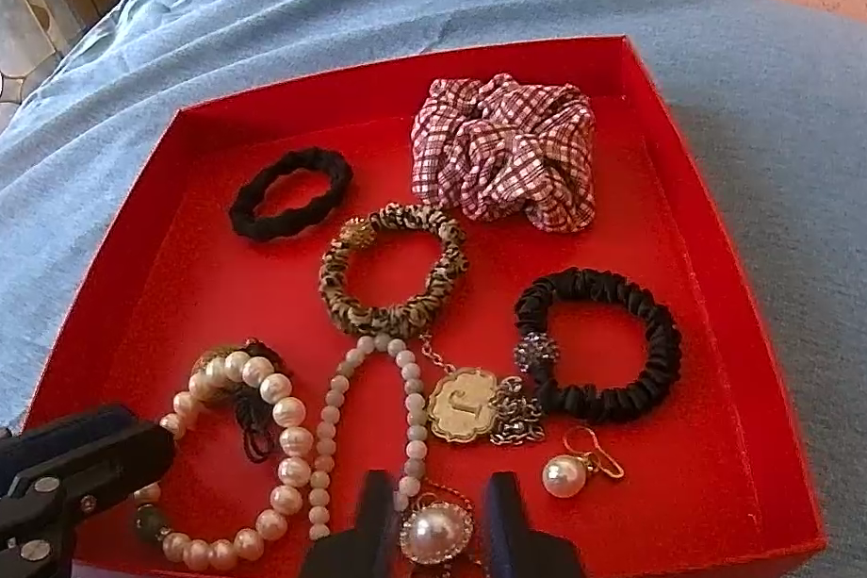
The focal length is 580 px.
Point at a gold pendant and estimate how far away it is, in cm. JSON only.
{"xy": [463, 404], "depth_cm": 17.3}
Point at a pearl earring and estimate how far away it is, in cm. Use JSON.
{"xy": [567, 472], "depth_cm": 15.0}
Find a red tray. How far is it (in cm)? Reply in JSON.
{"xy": [714, 506], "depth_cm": 14.2}
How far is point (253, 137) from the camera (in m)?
0.288
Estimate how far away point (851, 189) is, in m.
0.200
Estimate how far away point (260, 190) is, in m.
0.254
